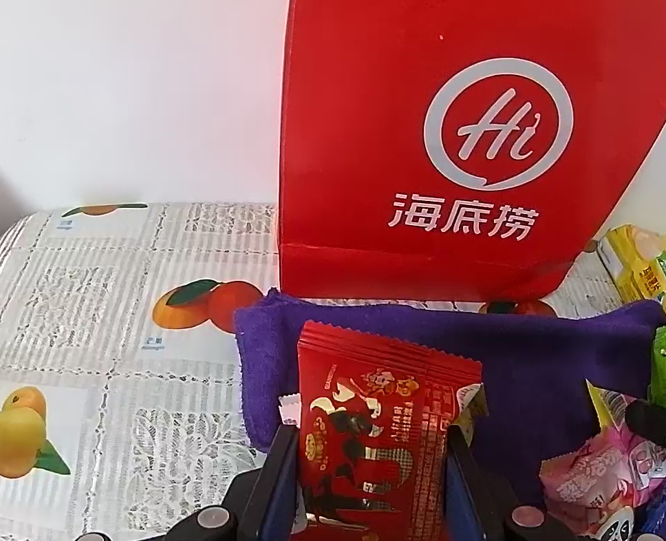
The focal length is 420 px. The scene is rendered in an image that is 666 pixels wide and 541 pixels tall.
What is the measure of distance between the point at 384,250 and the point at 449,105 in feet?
0.35

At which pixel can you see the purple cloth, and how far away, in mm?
(528,368), 269 mm

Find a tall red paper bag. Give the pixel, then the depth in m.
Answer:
(459,93), 0.187 m

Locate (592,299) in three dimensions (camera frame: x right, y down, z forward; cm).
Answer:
(24.4, 2.1, 34.7)

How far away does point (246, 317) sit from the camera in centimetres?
24.8

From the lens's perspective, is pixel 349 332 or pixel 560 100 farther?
pixel 560 100

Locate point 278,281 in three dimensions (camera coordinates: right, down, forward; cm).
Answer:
(-4.1, 0.8, 31.9)

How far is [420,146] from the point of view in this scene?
21.2cm

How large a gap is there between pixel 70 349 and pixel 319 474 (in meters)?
0.24

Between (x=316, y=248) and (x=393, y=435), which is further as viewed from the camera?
(x=316, y=248)

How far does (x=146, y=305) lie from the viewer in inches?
11.29

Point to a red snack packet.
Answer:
(383, 451)

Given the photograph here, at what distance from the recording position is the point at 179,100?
0.30 metres

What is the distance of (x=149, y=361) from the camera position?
0.838 feet

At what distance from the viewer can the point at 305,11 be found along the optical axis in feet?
0.52

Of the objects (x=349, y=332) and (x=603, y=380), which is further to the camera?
(x=603, y=380)

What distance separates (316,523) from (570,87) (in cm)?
22.0

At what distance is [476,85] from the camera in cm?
18.3

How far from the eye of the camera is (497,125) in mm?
199

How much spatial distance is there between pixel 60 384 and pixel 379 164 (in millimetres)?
243
